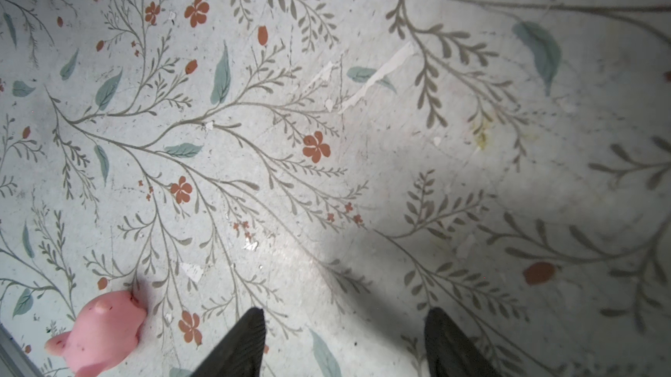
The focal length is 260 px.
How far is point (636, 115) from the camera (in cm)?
8.8
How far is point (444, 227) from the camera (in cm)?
10.7
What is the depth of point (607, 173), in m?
0.091
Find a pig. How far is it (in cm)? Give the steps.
Pixel: (102, 337)
Endpoints: (79, 313), (123, 360)
Apparent size = √((123 - 79)² + (360 - 313)²) = 64 px
Actual size ≈ 3.5 cm
Distance = focal length · actual size / apparent size = 260 · 3.5 / 64 = 14.2 cm
